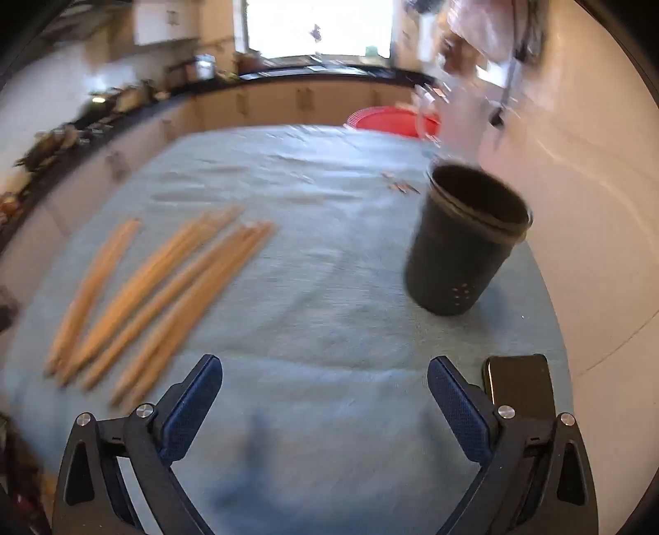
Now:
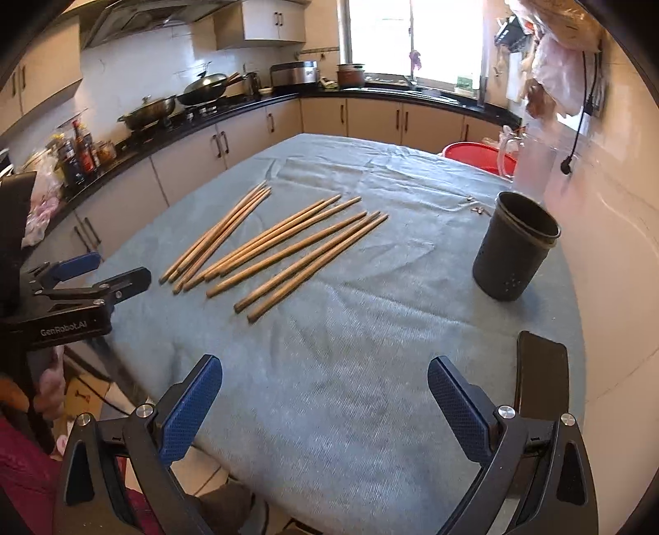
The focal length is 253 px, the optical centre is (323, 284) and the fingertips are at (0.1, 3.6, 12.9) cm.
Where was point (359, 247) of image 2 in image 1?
[238, 282]
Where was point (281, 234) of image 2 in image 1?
[144, 287]
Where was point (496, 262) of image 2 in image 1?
[437, 269]
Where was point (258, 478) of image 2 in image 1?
out of view
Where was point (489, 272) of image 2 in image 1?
[428, 283]
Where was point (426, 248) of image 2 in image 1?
[332, 260]
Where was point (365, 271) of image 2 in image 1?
[250, 320]
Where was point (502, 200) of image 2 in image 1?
[439, 181]
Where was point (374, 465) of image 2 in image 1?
out of view
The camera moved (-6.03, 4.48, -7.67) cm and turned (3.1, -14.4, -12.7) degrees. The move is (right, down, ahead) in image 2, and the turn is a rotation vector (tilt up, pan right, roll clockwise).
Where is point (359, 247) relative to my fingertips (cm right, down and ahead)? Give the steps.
Match in image 1: (238, 282)
Lens distortion: small
Corrected for the turn = (238, 282) rotated by (-3.1, 14.4, 12.7) degrees = (305, 285)
Shift in x = 305 - 359 = -54 px
Pixels from centre = 305 - 323 = -18 px
Depth = (focal length · move right - pixels from centre · move ahead) / shift = (253 · (-6.03) - (-18) · (-7.67)) / (-54) = (-1525.59 - 138.06) / (-54) = -1663.65 / (-54) = 30.8 cm
Right of the camera ≈ 4.4 cm
Down from the camera ≈ -4.7 cm
From the fingertips = (right, down, depth) - fingertips = (4.4, -4.7, 30.8) - (0.1, 3.6, 12.9) = (4.3, -8.3, 17.9) cm
Is that point where the fingertips would close? no
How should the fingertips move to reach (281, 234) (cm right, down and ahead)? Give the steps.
Match in image 1: (144, 287)
Lens distortion: too large to triangulate
Depth by eye ≈ 31.4 cm
Right of the camera ≈ -5.4 cm
Down from the camera ≈ -6.4 cm
From the fingertips = (right, down, depth) - fingertips = (-5.4, -6.4, 31.4) - (0.1, 3.6, 12.9) = (-5.5, -10.0, 18.5) cm
Is that point where the fingertips would close? no
